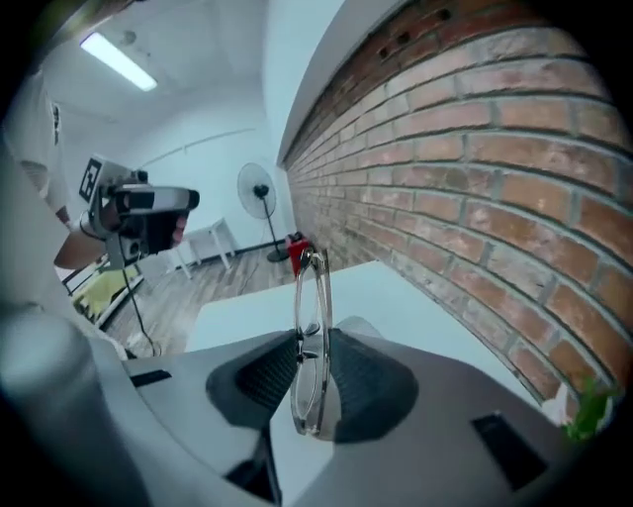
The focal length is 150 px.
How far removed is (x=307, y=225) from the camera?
60.62 inches

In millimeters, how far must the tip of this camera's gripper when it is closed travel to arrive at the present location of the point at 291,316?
238

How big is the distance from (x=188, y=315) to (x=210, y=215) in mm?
1723

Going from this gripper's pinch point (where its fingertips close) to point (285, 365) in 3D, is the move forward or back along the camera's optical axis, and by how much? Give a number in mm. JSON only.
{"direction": "back", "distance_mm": 23}

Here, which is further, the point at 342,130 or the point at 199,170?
the point at 199,170

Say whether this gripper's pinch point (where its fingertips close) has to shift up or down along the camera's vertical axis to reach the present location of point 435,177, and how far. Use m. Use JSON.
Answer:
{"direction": "up", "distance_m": 0.206}

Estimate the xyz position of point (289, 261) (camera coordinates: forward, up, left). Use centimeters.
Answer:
(208.5, -9.8, 37.5)

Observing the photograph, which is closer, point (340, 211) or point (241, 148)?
point (340, 211)

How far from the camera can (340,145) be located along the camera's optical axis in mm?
525

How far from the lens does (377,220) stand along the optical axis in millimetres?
452

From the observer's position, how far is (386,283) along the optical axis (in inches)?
15.00

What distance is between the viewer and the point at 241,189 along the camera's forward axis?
1733mm

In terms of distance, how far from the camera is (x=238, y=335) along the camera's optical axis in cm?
28.3

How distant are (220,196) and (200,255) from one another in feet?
3.795

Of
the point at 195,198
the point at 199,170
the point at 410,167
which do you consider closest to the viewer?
the point at 195,198

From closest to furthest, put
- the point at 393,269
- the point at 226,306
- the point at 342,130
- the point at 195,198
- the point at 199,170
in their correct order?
the point at 195,198
the point at 226,306
the point at 393,269
the point at 342,130
the point at 199,170

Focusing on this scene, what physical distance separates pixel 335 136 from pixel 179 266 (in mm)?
3381

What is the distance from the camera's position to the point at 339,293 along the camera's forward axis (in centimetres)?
37.3

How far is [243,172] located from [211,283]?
61.35 inches

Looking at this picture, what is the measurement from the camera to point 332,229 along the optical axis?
2.809 feet

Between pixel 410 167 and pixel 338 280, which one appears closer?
pixel 410 167

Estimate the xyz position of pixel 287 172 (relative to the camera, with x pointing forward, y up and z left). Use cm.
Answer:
(202.6, 121.6, 42.1)

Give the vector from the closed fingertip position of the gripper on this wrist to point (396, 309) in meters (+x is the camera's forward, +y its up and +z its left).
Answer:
(0.193, -0.068, -0.186)

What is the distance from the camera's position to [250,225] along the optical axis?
8.109 ft

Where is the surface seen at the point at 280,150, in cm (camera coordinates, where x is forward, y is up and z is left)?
(132.1, 107.2, 36.1)

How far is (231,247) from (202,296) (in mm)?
1193

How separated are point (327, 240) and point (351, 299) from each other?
0.678m
